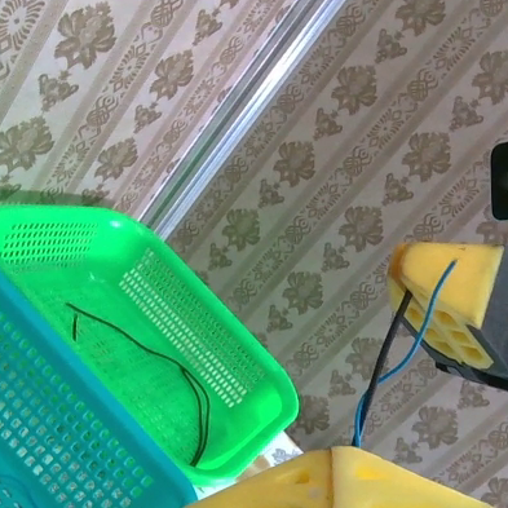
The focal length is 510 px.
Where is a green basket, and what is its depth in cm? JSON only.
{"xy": [88, 259], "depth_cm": 68.0}
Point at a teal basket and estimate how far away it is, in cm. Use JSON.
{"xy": [36, 478], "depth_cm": 42.6}
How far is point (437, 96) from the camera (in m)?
0.678
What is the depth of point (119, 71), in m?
0.549
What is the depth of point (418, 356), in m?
0.731
